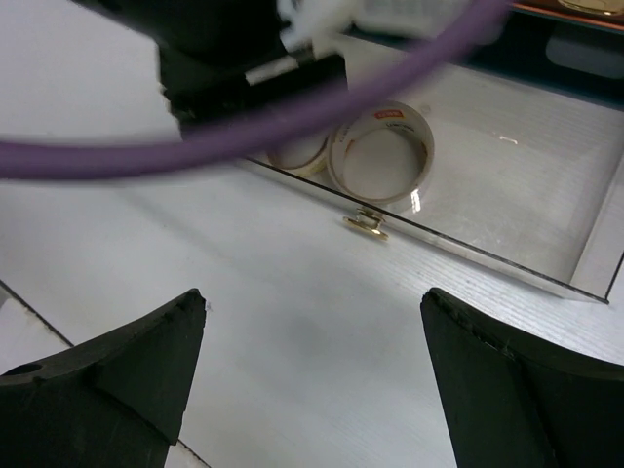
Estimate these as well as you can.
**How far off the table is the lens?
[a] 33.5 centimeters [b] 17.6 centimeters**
a

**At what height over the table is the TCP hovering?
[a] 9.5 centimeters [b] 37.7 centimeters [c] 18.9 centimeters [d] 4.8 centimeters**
c

